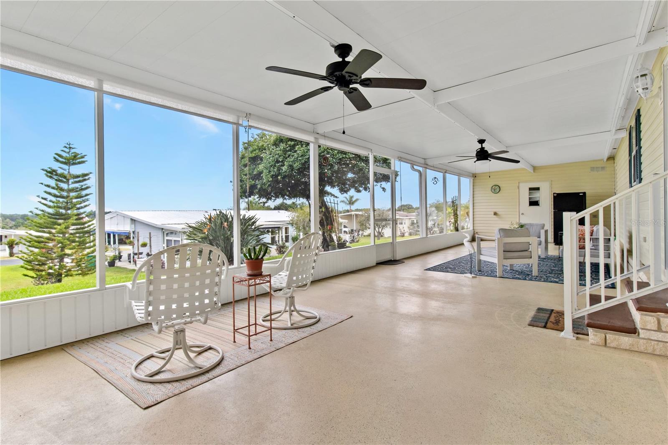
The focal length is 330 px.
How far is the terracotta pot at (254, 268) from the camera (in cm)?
305.7
